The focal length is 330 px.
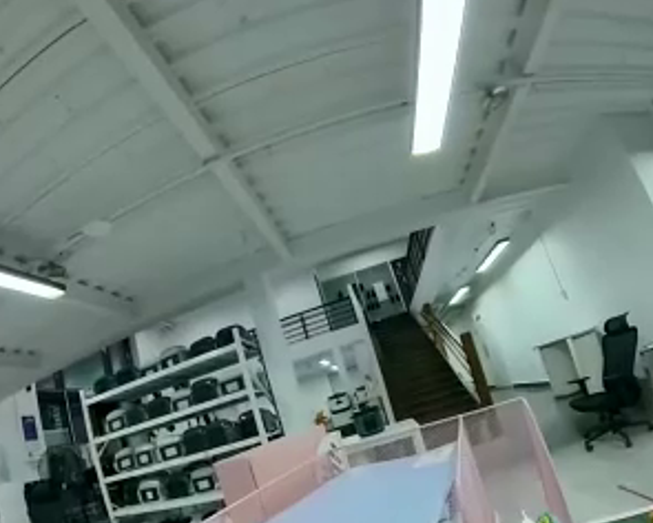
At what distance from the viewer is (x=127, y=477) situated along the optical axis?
272.6cm

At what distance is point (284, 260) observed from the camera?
3617 millimetres

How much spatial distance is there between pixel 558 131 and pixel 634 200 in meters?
0.96

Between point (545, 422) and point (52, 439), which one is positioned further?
point (52, 439)

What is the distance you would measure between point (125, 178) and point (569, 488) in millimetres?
3818

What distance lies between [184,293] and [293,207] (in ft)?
5.30

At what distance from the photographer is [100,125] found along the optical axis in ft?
5.93

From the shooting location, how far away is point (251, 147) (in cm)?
220.1

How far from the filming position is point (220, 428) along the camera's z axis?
2.72 meters

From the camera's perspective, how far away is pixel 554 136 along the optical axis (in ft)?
9.76

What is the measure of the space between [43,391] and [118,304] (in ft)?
14.26

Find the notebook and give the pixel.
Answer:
[344, 515]

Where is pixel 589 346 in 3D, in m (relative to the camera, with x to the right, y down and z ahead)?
(2.992, 0.781, 3.085)

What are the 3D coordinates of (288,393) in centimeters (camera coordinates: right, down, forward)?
(-39.0, 127.8, 311.0)

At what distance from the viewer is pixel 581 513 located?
131.6 cm

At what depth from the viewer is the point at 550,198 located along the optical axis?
3760 millimetres

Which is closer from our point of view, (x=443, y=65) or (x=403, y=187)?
(x=443, y=65)
